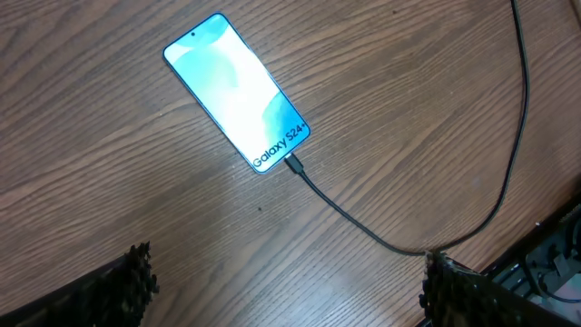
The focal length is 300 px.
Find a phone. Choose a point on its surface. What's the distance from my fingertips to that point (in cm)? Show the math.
Where the fingertips would meet: at (288, 268), depth ≈ 9.5 cm
Phone: at (212, 60), depth ≈ 29.6 cm
Forward = object depth - fingertip depth = 29.6 - 9.5 = 20.1 cm
Right of the fingertips ≈ -7.8 cm
Down from the fingertips ≈ -13.8 cm
Straight-line distance = √(forward² + right² + down²) = √(20.1² + (-7.8)² + (-13.8)²) = 25.6 cm
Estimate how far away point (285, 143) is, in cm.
31.6
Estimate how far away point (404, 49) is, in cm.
35.8
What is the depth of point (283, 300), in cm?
32.7
